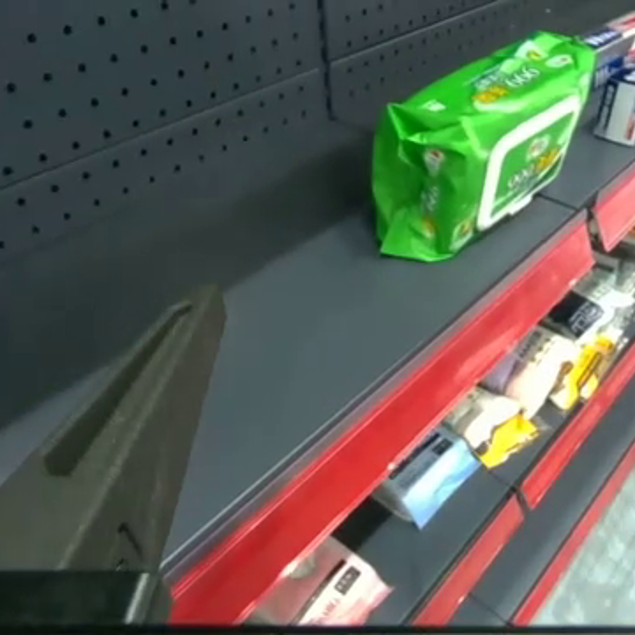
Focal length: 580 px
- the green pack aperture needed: 11.0 centimeters.
